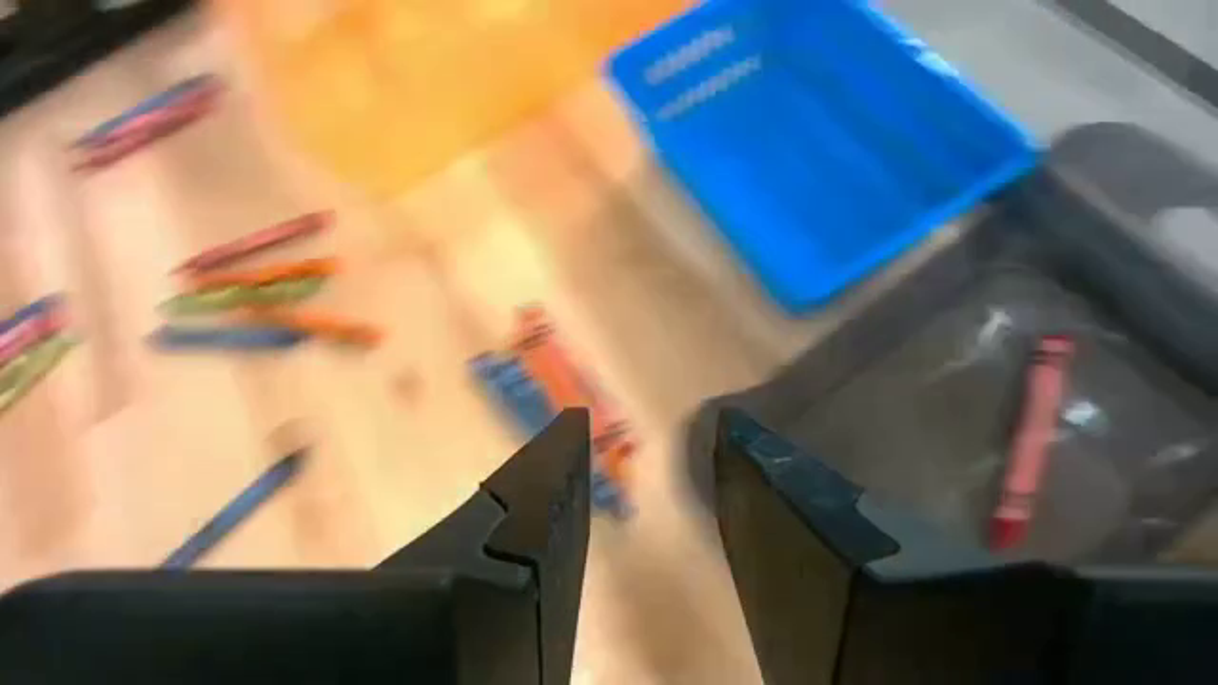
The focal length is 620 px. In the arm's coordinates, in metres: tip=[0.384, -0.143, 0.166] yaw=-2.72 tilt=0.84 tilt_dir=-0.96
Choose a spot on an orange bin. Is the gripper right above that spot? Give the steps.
Orange bin: at (394, 77)
Spot straight below the gripper: (716, 555)
Offset right in the image ≈ -0.175 m
Offset up in the image ≈ 0.284 m
Image right, in the arm's axes = (cos(yaw), sin(yaw)) = (cos(-2.72), sin(-2.72)) = (-0.912, -0.409)
Image up, in the arm's axes = (-sin(yaw), cos(yaw)) = (0.409, -0.912)
Move = offset right × image right + offset up × image up = -0.175 × (-0.912, -0.409) + 0.284 × (0.409, -0.912) = (0.276, -0.187) m
Target = tip + move = (0.384, -0.143) + (0.276, -0.187) = (0.660, -0.330) m
Length of the move = √(0.276² + (-0.187)²) = 0.333 m
Lined up (within 0.02 m)? 0.333 ≥ 0.02, so no
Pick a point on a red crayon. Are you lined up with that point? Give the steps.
Red crayon: at (1055, 351)
Spot straight below the gripper: (716, 555)
Offset right in the image ≈ 0.146 m
Offset up in the image ≈ 0.077 m
Image right, in the arm's axes = (cos(yaw), sin(yaw)) = (cos(-2.72), sin(-2.72)) = (-0.912, -0.409)
Image up, in the arm's axes = (-sin(yaw), cos(yaw)) = (0.409, -0.912)
Move = offset right × image right + offset up × image up = 0.146 × (-0.912, -0.409) + 0.077 × (0.409, -0.912) = (-0.102, -0.130) m
Target = tip + move = (0.384, -0.143) + (-0.102, -0.130) = (0.282, -0.273) m
Length of the move = √((-0.102)² + (-0.130)²) = 0.165 m
Lined up (within 0.02 m)? 0.165 ≥ 0.02, so no
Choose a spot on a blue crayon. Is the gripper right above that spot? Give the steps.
Blue crayon: at (242, 339)
Spot straight below the gripper: (716, 555)
Offset right in the image ≈ -0.242 m
Offset up in the image ≈ 0.114 m
Image right, in the arm's axes = (cos(yaw), sin(yaw)) = (cos(-2.72), sin(-2.72)) = (-0.912, -0.409)
Image up, in the arm's axes = (-sin(yaw), cos(yaw)) = (0.409, -0.912)
Move = offset right × image right + offset up × image up = -0.242 × (-0.912, -0.409) + 0.114 × (0.409, -0.912) = (0.267, -0.005) m
Target = tip + move = (0.384, -0.143) + (0.267, -0.005) = (0.651, -0.148) m
Length of the move = √(0.267² + (-0.005)²) = 0.267 m
Lined up (within 0.02 m)? 0.267 ≥ 0.02, so no
